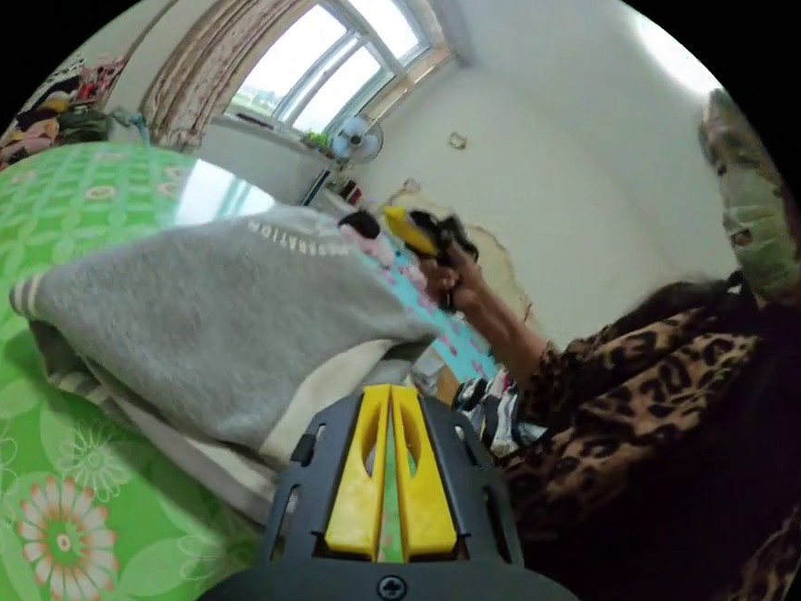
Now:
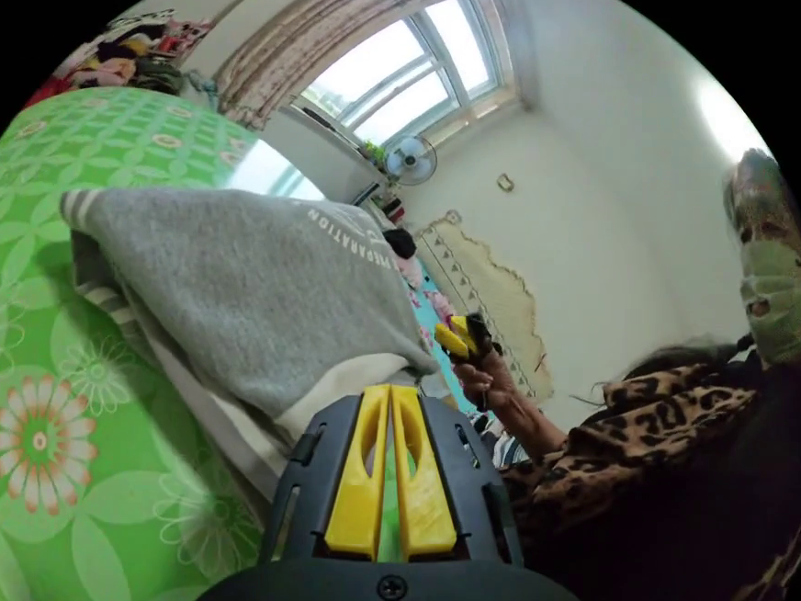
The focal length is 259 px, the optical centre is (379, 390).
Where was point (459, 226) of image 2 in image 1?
[419, 194]
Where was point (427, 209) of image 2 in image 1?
[384, 184]
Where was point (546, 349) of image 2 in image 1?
[530, 299]
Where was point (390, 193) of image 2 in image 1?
[343, 176]
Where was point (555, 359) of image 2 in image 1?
[542, 307]
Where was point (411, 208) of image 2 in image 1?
[366, 186]
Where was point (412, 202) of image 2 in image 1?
[367, 180]
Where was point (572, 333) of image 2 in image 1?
[554, 277]
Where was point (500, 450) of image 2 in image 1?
[503, 414]
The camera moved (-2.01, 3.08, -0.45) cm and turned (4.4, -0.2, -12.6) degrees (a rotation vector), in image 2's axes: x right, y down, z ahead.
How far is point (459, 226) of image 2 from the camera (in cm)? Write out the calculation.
Match in image 1: (419, 194)
Lens distortion: too large to triangulate
Depth ~ 254.1 cm
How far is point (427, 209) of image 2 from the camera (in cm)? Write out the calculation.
Match in image 1: (384, 184)
Lens distortion: too large to triangulate
Depth ~ 265.2 cm
